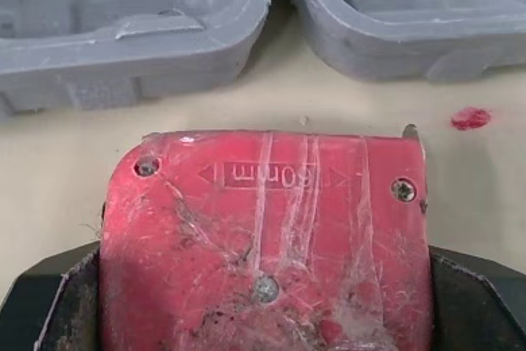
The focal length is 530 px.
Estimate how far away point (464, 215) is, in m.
0.108
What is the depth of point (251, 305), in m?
0.085
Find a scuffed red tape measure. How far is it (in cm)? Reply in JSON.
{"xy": [267, 265], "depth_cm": 8.7}
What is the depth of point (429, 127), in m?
0.114
